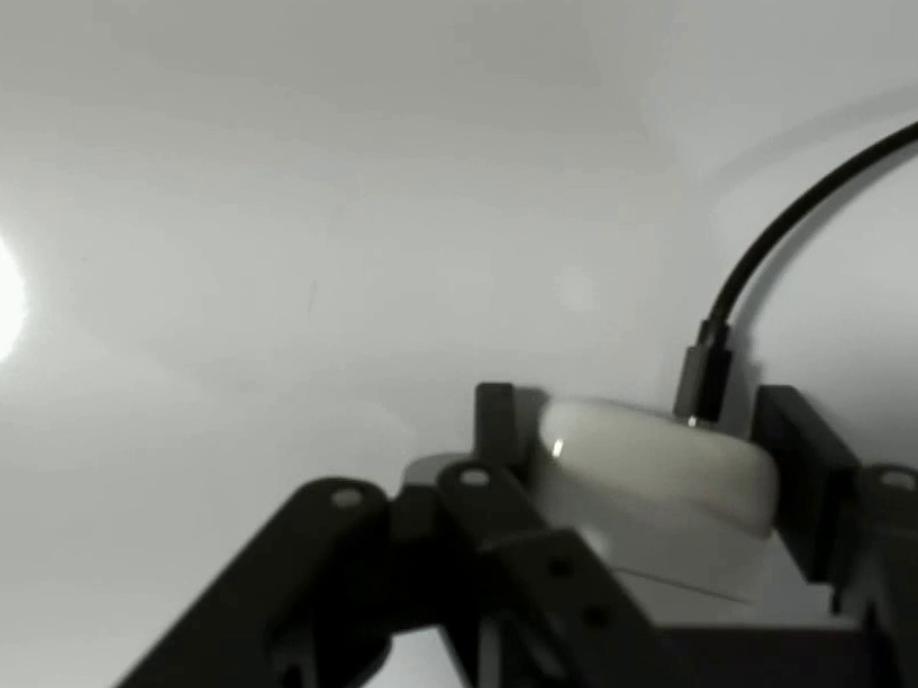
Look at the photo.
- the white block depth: 15 cm
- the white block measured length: 4 cm
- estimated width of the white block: 3 cm
